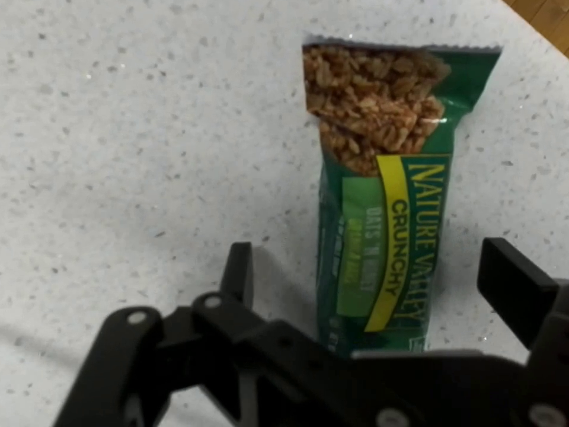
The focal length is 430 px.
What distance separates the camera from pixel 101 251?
0.543 ft

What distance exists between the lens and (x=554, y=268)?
18.1 centimetres

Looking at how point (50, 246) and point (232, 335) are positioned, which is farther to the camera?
point (50, 246)

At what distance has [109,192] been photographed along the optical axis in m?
0.158

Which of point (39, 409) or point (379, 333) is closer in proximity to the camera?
point (379, 333)

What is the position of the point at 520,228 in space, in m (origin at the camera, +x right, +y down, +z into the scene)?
(0.095, 0.006, 0.174)

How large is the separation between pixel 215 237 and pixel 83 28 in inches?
3.29

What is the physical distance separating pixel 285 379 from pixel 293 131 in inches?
3.71

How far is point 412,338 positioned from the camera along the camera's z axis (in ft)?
0.535

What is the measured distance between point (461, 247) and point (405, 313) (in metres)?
0.040

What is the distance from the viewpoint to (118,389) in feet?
0.276

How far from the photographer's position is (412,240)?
0.484 feet

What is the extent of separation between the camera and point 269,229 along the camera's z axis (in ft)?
0.548

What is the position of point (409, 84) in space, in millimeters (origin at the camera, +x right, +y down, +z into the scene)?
(39, -41, 136)

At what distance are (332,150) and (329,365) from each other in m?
0.076

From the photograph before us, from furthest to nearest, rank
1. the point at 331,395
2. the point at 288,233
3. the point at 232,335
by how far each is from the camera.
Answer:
the point at 288,233
the point at 232,335
the point at 331,395

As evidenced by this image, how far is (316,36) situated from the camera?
14.4cm

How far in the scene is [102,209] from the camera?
16.0 centimetres

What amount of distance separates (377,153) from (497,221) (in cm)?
6.8

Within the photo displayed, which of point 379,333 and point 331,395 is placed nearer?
point 331,395

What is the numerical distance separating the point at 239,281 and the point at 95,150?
0.072 metres

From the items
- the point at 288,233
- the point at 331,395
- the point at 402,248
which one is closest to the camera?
the point at 331,395

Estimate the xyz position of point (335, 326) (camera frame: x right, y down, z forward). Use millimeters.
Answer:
(19, 42, 161)
